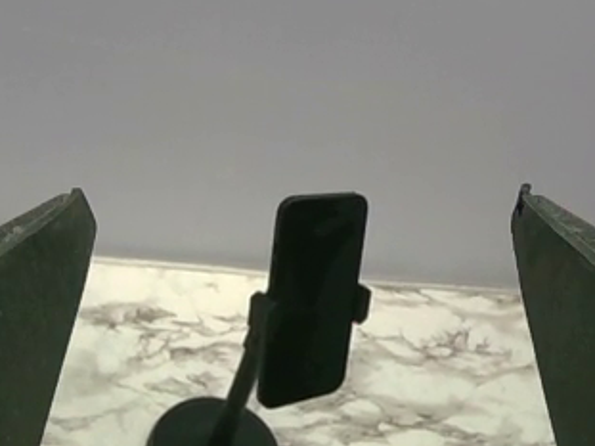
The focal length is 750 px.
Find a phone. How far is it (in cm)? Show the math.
Location: (320, 226)
Opposite edges: (301, 401), (323, 195)
Apparent span = sqrt((323 - 301)**2 + (401 - 195)**2) = 207 px
Actual span ~ 14.6 cm
Depth = focal length * actual span / apparent span = 750 * 14.6 / 207 = 52.9 cm
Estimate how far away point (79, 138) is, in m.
0.731
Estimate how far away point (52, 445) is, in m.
0.583
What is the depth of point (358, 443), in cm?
68.9
